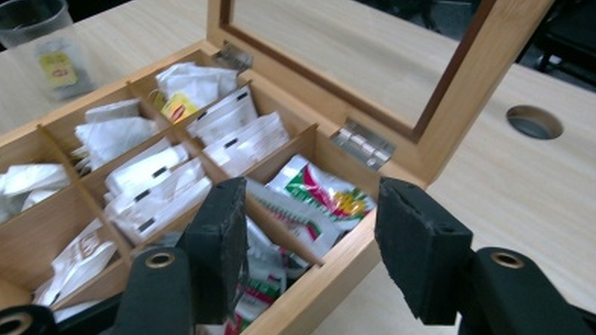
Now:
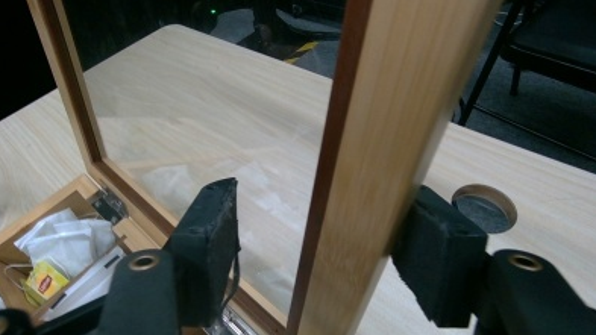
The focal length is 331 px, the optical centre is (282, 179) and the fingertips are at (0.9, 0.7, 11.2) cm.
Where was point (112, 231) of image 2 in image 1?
[238, 78]
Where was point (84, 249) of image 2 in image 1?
[212, 90]
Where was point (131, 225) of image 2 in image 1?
[256, 74]
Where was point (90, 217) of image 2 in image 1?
[215, 67]
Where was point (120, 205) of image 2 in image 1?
[243, 61]
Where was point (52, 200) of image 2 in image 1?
[180, 54]
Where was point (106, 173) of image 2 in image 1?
[233, 33]
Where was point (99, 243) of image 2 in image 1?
[222, 88]
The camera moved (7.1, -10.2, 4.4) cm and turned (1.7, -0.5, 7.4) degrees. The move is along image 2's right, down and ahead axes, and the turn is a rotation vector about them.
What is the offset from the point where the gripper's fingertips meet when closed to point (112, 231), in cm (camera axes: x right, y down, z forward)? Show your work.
Same point in image 1: (238, 78)
Lens distortion: small
Corrected for the turn = (238, 78) rotated by (-1.7, 0.5, -7.4) degrees = (229, 95)
Shift in y = 95 - 231 = -136 px
Pixels from centre = 95 - 179 = -84 px
Depth = (focal length · move down - pixels from centre · move ahead) / shift = (331 · (-10.2) - (-84) · 4.4) / (-136) = (-3376.2 - (-369.6)) / (-136) = -3006.6 / (-136) = 22.1 cm
Right of the camera = (x - centre x) · depth / focal length = (112 - 282) · 22.1 / 331 = -11.4 cm
Down from the camera = (y - centre y) · depth / focal length = (231 - 179) · 22.1 / 331 = 3.5 cm
Offset = (right, down, depth) - fingertips = (-11.4, 3.5, 22.1) - (0.9, 0.7, 11.2) = (-12.3, 2.8, 10.9) cm
Between the fingers? no
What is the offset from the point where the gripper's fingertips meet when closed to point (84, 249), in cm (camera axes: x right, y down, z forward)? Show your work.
Same point in image 1: (212, 90)
Lens distortion: small
Corrected for the turn = (212, 90) rotated by (-1.7, 0.5, -7.4) degrees = (205, 110)
Shift in y = 110 - 249 = -139 px
Pixels from centre = 110 - 179 = -69 px
Depth = (focal length · move down - pixels from centre · move ahead) / shift = (331 · (-10.2) - (-69) · 4.4) / (-139) = (-3376.2 - (-303.6)) / (-139) = -3072.6 / (-139) = 22.1 cm
Right of the camera ≈ -13.4 cm
Down from the camera ≈ 4.7 cm
Offset = (right, down, depth) - fingertips = (-13.4, 4.7, 22.1) - (0.9, 0.7, 11.2) = (-14.3, 4.0, 10.9) cm
Between the fingers? no
